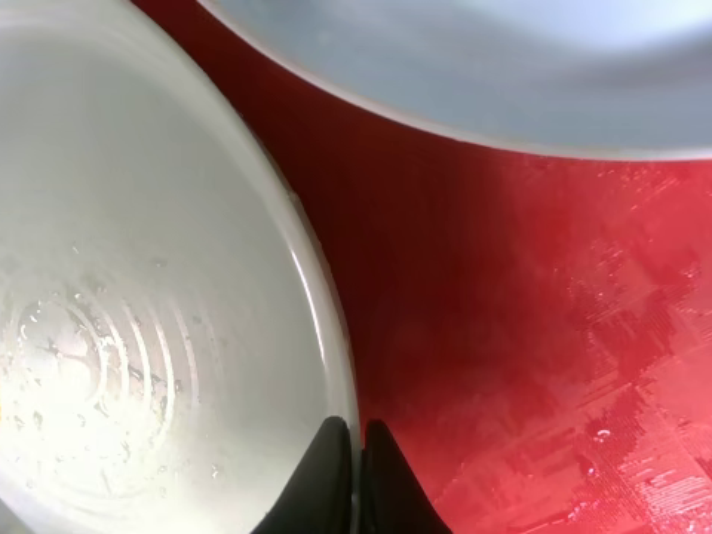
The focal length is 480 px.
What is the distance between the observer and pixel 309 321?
10.1cm

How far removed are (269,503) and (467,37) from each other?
109mm

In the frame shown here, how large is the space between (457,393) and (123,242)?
0.272ft

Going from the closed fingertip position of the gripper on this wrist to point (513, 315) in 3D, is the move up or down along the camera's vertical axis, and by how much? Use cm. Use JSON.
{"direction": "up", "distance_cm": 2.5}

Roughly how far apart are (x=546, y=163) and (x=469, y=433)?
5.5 cm

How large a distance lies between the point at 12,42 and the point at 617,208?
13.4cm

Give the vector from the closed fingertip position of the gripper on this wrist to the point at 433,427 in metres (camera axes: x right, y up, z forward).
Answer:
(0.017, 0.001, 0.006)

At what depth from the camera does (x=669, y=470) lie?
3.44 inches

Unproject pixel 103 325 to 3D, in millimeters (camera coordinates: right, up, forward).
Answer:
(-64, -15, 121)

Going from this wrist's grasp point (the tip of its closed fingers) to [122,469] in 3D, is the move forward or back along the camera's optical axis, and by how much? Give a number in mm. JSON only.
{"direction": "forward", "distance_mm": 36}

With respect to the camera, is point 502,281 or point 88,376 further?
point 88,376

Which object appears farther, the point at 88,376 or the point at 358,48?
the point at 88,376

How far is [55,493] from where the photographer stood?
14.4 cm

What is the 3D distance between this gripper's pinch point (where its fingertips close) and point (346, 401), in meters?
0.01

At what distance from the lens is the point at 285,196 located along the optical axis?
98 mm

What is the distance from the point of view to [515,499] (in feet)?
0.32

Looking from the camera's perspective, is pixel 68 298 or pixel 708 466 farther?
pixel 68 298

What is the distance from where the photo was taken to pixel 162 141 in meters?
0.10

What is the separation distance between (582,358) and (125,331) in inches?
4.07

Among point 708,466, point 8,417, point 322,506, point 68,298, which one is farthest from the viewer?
point 8,417

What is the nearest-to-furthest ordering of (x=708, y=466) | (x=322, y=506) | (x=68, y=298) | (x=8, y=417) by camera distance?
1. (x=322, y=506)
2. (x=708, y=466)
3. (x=68, y=298)
4. (x=8, y=417)

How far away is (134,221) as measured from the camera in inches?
4.35

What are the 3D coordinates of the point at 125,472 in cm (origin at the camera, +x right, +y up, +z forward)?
(-6.3, -5.6, 13.1)

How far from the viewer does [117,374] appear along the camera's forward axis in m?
0.12

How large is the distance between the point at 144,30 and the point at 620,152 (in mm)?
93

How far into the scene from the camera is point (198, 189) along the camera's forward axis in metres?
0.10

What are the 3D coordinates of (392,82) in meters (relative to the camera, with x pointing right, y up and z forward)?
(0.006, 0.031, 0.080)
